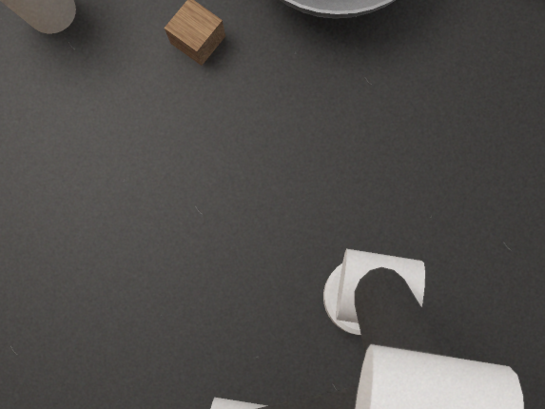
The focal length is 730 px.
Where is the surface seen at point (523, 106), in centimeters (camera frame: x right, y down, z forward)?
(25.3, -9.9, 72.5)

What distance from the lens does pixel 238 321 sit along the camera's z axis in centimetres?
69.7

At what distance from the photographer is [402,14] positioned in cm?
74.3

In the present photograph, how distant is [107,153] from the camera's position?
726 millimetres

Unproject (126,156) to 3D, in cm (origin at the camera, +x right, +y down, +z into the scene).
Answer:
(-14.4, -4.7, 72.5)

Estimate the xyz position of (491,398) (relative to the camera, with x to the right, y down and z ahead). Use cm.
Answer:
(8.3, 7.3, 27.7)

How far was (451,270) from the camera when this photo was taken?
700 mm

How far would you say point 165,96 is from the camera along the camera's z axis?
734mm

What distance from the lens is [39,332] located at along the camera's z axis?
2.295 feet

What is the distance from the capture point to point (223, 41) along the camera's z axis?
74.2 centimetres

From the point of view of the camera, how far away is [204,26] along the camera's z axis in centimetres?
70.3

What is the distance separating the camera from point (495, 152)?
28.26 inches
